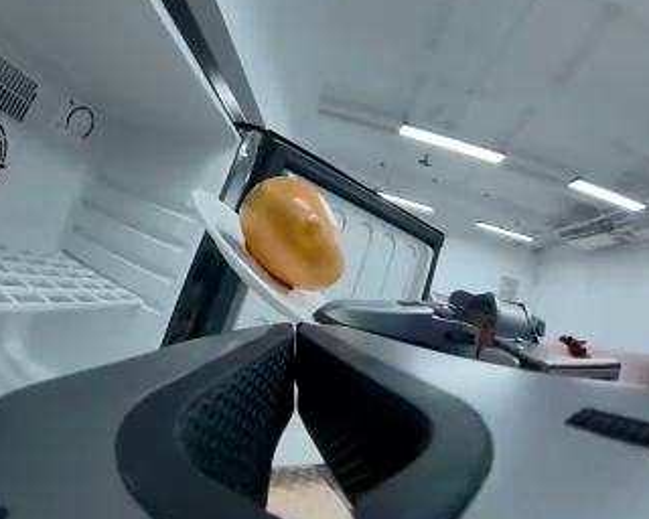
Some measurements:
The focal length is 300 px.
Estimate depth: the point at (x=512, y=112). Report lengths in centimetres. Estimated at 316.4 centimetres.
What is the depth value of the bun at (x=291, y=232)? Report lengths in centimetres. Somewhere near 20.0 centimetres.
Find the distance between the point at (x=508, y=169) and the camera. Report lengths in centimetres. About 437.2 centimetres from the camera.
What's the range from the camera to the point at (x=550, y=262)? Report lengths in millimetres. It's roughly 5999 millimetres from the lens.
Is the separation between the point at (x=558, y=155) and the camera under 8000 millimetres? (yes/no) Yes
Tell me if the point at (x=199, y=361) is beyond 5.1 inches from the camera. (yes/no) No
